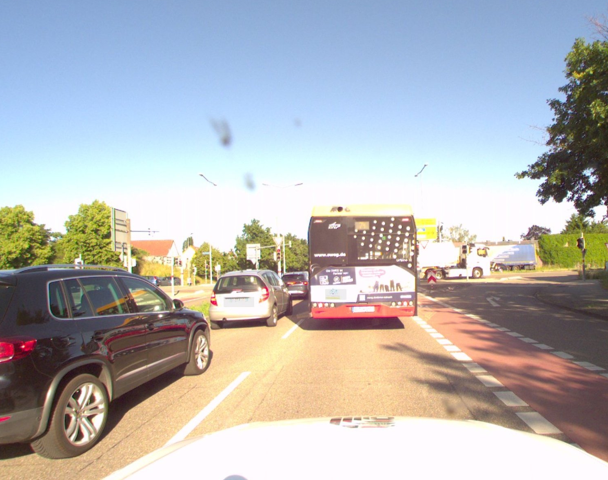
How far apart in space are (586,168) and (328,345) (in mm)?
12089

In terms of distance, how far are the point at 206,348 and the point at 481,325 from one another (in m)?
6.80

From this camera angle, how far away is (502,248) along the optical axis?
50.8 m

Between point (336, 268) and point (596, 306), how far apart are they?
8983 millimetres

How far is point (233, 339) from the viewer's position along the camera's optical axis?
9239 millimetres

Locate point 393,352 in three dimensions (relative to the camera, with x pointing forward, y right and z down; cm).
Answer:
(684, 164, 199)

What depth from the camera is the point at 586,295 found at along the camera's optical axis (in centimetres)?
1495

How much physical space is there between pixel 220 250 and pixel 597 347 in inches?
2750

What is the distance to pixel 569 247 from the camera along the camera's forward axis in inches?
2309

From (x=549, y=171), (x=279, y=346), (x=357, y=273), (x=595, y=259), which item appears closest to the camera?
(x=279, y=346)

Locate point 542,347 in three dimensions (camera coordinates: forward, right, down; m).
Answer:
(6.73, 4.46, 1.97)

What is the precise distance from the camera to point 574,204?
13.3m

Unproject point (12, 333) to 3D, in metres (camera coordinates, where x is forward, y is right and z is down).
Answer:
(3.37, -2.22, 0.73)

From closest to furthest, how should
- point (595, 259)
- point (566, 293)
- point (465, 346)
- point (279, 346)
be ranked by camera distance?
point (465, 346)
point (279, 346)
point (566, 293)
point (595, 259)

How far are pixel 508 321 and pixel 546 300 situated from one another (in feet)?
20.4

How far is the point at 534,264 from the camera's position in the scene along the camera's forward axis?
1997 inches

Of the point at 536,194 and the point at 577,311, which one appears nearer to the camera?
the point at 577,311

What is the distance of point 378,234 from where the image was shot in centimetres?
899

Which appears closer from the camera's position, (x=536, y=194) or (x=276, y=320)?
(x=276, y=320)

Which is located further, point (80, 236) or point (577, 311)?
point (80, 236)

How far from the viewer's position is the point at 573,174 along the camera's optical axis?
39.2 feet

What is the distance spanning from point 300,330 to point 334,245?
7.61ft

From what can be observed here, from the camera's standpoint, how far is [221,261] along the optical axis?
74.7 meters
